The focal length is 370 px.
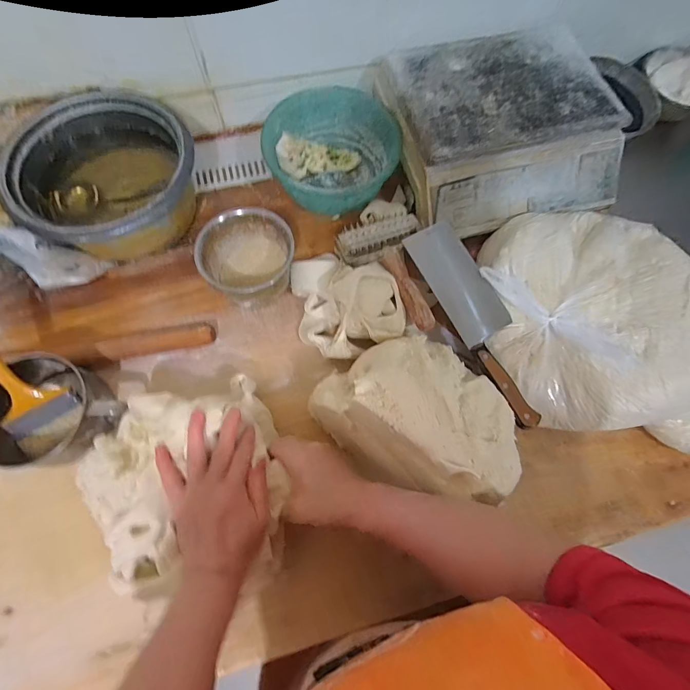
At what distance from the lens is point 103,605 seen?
448 mm

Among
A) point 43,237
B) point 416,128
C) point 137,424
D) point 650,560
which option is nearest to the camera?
point 137,424

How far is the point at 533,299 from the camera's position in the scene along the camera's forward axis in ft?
1.657

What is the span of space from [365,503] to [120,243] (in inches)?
19.20

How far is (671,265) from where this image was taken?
1.530 feet

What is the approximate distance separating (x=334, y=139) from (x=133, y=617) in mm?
765

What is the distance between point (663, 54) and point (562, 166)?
385 mm

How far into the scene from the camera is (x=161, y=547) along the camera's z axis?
38.0cm

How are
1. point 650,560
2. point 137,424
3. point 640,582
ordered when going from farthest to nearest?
point 650,560 → point 137,424 → point 640,582

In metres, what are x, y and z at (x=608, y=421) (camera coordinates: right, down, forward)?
(0.340, 0.099, 0.478)

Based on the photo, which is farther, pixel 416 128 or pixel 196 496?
pixel 416 128

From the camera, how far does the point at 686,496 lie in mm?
494

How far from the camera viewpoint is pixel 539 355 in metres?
0.492

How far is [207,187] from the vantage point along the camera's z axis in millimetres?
635

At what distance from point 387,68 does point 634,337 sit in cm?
52.8

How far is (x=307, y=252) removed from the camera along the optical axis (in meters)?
0.606

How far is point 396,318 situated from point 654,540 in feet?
5.104

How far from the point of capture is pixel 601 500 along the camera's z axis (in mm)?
496

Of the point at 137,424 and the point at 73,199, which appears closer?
the point at 137,424

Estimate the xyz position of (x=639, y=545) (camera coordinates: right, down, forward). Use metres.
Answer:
(1.104, 0.750, 1.385)

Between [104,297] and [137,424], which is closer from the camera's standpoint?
[137,424]

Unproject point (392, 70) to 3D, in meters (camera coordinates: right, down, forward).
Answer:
(0.073, -0.421, 0.567)

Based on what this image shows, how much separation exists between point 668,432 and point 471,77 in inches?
22.71
